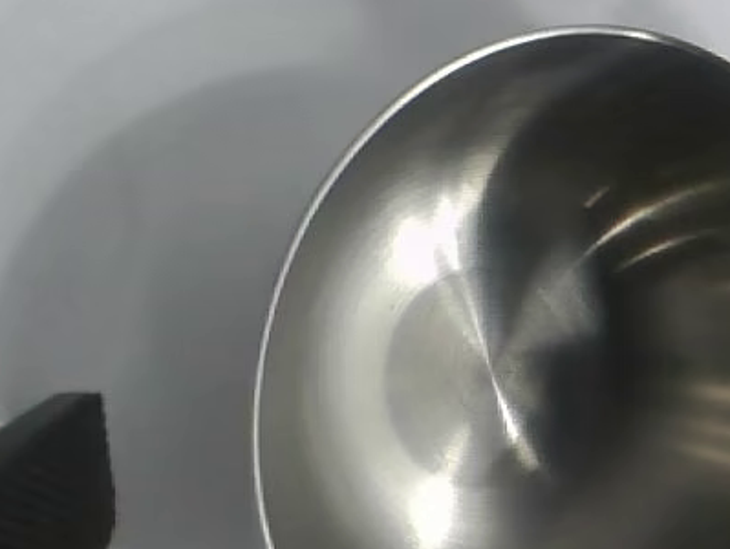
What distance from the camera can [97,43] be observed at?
320mm

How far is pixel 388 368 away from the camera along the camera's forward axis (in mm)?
348

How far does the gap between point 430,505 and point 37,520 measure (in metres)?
0.25

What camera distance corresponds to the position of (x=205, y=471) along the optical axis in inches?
12.95

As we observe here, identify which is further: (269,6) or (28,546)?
(269,6)

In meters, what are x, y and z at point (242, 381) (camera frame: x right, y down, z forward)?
(-0.042, 0.037, 0.333)

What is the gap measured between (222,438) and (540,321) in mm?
123

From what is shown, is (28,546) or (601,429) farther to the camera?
(601,429)

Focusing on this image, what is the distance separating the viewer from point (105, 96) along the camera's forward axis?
0.32 meters

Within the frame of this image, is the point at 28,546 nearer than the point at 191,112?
Yes

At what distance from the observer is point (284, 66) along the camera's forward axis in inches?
13.40

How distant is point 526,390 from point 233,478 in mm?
110

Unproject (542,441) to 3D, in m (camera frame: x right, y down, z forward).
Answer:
(0.066, 0.062, 0.351)

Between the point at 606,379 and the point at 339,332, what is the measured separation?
101 mm

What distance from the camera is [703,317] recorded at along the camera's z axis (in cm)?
32.6

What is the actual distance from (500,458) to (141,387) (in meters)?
0.13

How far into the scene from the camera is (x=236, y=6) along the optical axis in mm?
335

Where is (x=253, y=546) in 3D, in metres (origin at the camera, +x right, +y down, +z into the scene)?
(-0.038, 0.093, 0.334)

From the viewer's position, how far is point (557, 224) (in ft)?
1.12

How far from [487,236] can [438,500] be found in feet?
0.32

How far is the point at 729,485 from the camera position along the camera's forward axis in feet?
1.04
